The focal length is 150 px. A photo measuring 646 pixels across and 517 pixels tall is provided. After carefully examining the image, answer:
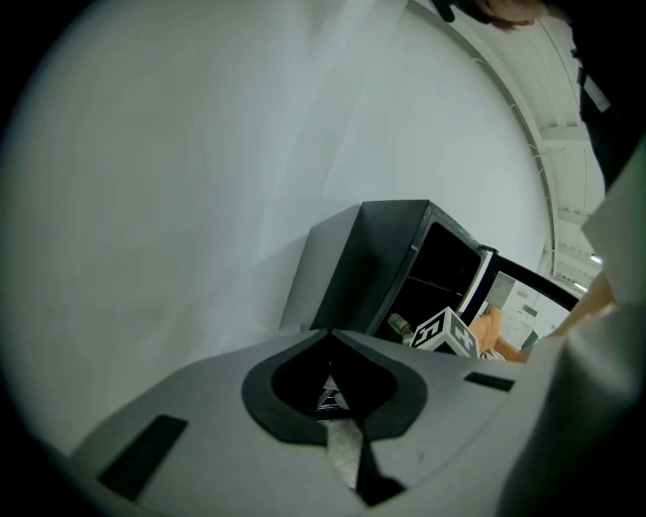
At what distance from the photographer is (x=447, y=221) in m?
0.305

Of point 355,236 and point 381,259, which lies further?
point 355,236

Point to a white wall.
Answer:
[191, 151]

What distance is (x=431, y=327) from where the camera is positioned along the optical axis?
15.5 cm

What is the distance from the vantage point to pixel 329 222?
616mm

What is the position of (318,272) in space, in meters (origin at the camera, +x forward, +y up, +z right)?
(0.677, -0.077, -0.032)

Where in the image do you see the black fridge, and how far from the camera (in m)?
(354,264), 0.526 m

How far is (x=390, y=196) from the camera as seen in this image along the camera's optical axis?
619 millimetres

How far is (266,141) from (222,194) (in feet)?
0.730

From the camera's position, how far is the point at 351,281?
0.508 m

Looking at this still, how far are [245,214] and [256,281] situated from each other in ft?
0.837

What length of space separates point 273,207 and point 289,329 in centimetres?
55.6

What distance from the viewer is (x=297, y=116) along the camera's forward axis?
0.394 meters

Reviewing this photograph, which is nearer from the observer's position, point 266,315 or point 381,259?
point 381,259

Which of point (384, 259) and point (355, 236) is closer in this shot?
point (384, 259)

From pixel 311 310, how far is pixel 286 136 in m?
0.740

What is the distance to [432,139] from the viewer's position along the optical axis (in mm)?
554

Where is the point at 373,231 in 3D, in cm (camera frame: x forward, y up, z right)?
(46.3, 7.3, 15.2)

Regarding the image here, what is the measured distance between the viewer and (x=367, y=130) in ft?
1.674
